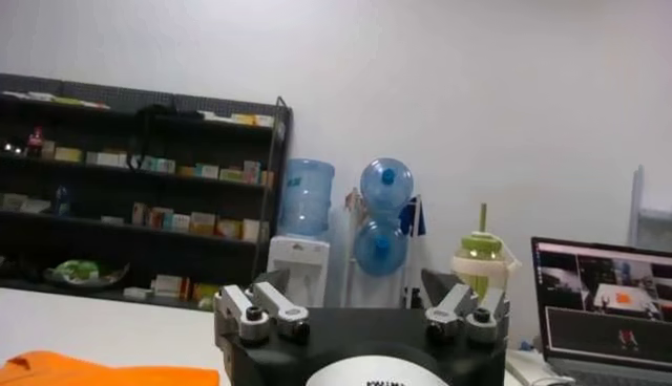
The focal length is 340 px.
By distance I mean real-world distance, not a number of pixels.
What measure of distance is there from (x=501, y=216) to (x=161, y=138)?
209.5 cm

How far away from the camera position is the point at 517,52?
6.890 feet

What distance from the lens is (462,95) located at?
209.7cm

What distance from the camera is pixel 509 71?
2097mm

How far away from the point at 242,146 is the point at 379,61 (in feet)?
3.238

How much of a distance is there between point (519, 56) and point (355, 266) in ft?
5.367

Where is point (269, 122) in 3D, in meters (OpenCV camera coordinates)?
(-0.393, -0.402, 1.912)

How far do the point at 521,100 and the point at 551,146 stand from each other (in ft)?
1.103

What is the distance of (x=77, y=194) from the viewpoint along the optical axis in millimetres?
2090

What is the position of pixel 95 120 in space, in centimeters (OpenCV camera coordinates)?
(-146.3, -44.4, 203.4)

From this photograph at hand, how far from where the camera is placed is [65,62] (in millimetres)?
2135

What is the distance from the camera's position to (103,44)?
213.7 centimetres

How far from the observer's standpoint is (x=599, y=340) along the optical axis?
0.640 meters

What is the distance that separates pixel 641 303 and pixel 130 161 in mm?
2145

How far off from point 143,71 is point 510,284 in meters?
2.604

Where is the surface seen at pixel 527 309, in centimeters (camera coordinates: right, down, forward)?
(112.1, 69.0, 203.9)

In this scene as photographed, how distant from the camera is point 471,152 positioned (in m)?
2.084

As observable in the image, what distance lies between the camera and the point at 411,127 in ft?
6.873
